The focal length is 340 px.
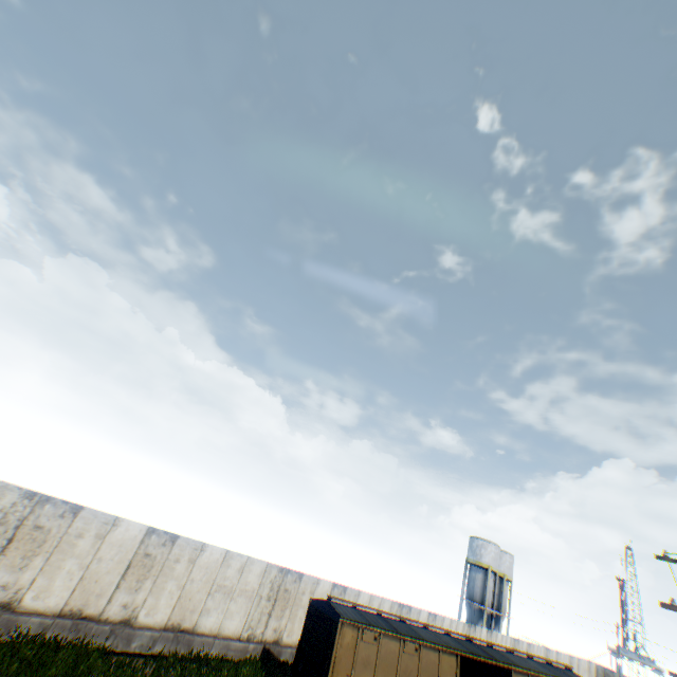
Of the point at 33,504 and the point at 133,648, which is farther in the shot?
the point at 133,648

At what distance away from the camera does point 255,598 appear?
15344 mm

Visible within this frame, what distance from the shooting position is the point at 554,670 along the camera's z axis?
14.7m

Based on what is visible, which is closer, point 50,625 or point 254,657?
point 50,625

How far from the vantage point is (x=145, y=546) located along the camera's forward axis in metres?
12.6

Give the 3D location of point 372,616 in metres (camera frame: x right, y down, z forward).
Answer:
(1.33, 10.76, 13.12)

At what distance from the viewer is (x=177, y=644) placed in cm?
1288

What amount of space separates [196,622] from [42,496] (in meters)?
7.80

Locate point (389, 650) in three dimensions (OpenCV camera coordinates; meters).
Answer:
(1.82, 11.04, 12.00)

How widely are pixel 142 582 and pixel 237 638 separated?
17.6ft

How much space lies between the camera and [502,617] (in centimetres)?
4703

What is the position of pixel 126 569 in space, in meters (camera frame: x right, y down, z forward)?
(-7.56, 8.24, 12.07)

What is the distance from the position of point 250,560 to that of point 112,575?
558 cm

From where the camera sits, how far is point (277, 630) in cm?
1593

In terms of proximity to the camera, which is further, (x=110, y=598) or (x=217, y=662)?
(x=217, y=662)

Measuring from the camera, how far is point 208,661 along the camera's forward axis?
43.3ft

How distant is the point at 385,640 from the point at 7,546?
12.6 metres

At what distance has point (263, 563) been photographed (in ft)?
52.0

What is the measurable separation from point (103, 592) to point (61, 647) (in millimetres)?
1501

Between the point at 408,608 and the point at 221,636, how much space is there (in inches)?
566

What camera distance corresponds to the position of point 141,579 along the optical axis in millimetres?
12344

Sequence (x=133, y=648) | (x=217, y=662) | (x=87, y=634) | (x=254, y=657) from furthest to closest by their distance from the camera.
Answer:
(x=254, y=657)
(x=217, y=662)
(x=133, y=648)
(x=87, y=634)

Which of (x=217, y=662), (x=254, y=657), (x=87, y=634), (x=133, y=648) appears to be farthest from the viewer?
(x=254, y=657)
